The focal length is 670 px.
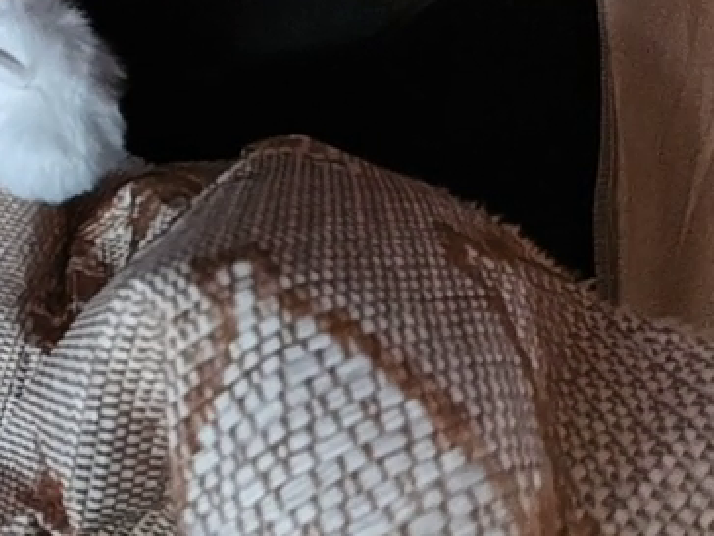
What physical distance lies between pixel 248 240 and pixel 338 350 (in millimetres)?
17

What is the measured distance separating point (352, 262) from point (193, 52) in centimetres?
23.4

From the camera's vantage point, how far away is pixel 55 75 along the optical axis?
4.21 inches

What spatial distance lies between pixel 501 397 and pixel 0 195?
0.328 feet

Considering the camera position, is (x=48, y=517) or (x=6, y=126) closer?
(x=48, y=517)

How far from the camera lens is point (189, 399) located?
0.207 ft

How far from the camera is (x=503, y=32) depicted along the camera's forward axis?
294 millimetres

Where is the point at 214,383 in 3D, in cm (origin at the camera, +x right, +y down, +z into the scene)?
(-1.4, 1.1, 6.3)

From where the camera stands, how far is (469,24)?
11.55 inches

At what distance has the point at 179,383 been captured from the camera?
0.210 ft

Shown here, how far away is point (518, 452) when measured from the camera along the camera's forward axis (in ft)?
0.191

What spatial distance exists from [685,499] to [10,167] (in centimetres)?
11.5

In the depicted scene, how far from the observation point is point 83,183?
118mm

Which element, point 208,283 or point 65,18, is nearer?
point 208,283

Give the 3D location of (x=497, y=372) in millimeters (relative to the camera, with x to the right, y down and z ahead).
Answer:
(14, 10, 63)

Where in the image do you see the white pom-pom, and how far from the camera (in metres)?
(40,89), 0.106 metres

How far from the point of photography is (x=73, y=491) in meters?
0.069
